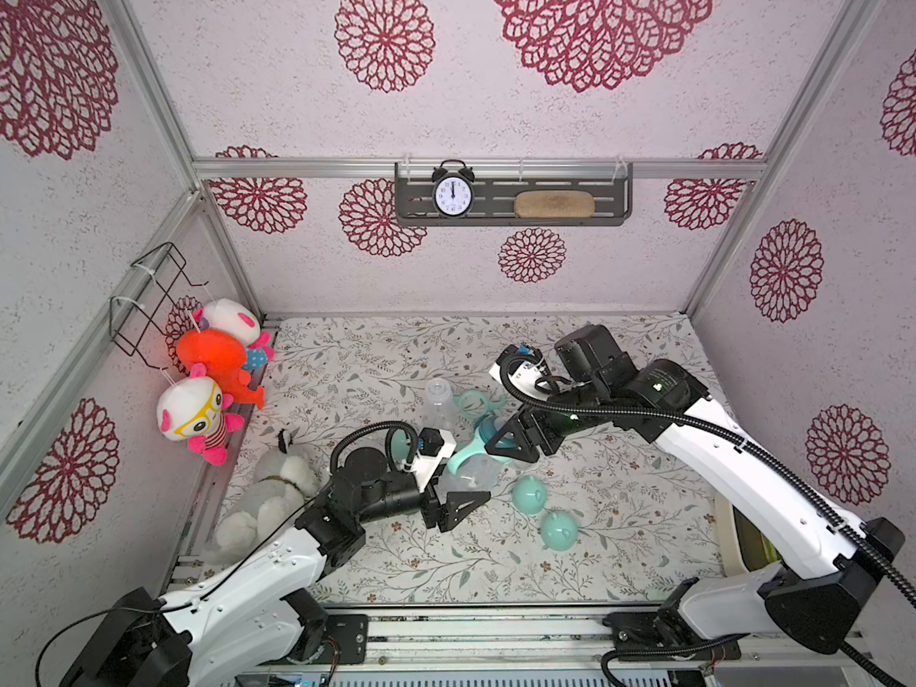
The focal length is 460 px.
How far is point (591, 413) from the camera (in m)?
0.571
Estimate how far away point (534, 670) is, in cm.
73.7
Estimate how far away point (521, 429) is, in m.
0.593
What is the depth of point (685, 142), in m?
0.925
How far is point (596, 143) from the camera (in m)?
0.931
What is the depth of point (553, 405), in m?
0.604
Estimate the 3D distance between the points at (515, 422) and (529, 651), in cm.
43.0
